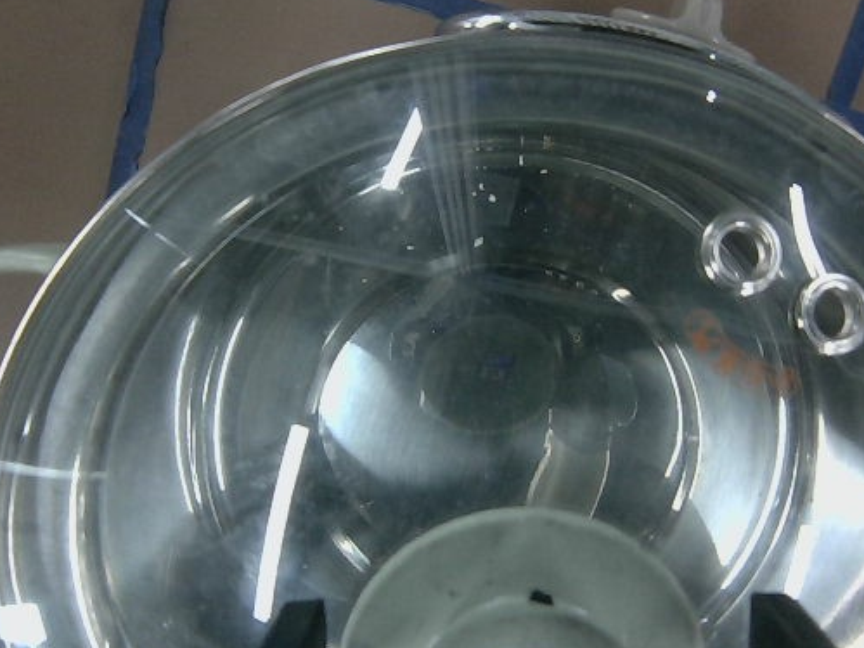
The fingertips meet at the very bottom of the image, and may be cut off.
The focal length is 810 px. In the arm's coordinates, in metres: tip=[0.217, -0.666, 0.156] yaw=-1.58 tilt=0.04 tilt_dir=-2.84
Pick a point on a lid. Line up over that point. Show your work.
Lid: pixel (672, 368)
Spot straight below the gripper: (533, 622)
Gap right in the image ≈ 0.057 m
Gap up in the image ≈ 0.027 m
Image right, in the arm's axes = (cos(yaw), sin(yaw)) = (cos(-1.58), sin(-1.58)) = (-0.009, -1.000)
Image up, in the arm's axes = (-sin(yaw), cos(yaw)) = (1.000, -0.009)
Move = gap right * image right + gap up * image up = 0.057 * (-0.009, -1.000) + 0.027 * (1.000, -0.009) = (0.026, -0.057) m
Target = tip + move = (0.217, -0.666) + (0.026, -0.057) = (0.243, -0.723) m
Distance to move = sqrt(0.026^2 + (-0.057)^2) = 0.063 m
Lined up to begin with (within 0.02 m)? 0.063 >= 0.02, so no
